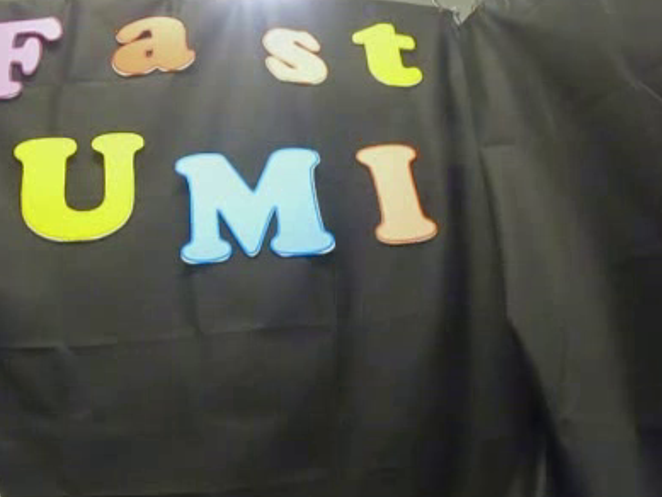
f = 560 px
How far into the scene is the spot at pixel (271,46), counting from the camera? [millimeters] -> Approx. 1570 mm
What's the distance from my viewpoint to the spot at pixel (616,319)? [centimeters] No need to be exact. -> Approx. 101 cm
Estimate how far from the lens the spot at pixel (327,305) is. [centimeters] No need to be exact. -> Approx. 132 cm
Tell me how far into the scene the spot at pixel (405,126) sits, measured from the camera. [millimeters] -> Approx. 1567 mm
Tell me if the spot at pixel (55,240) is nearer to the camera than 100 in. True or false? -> True
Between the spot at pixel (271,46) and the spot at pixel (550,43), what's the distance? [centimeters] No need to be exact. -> Approx. 80 cm
